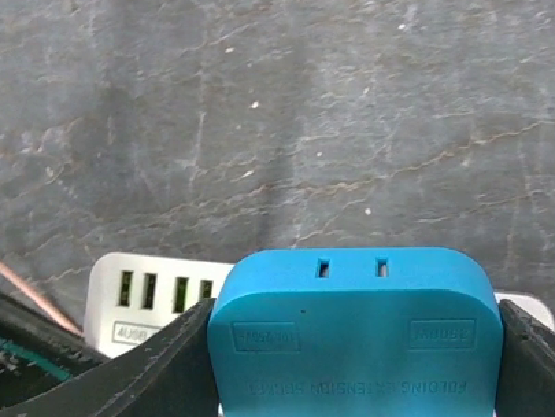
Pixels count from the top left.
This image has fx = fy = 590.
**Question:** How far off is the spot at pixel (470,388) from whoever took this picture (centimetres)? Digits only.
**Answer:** 12.3

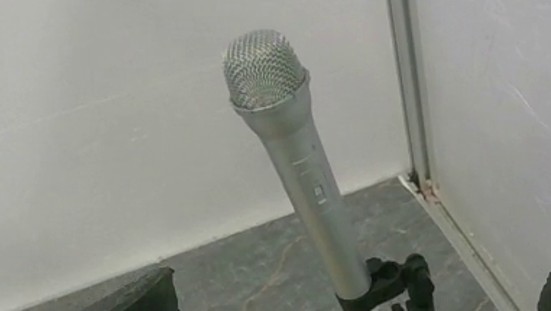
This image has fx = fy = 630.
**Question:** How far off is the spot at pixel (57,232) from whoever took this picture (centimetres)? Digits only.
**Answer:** 85.7

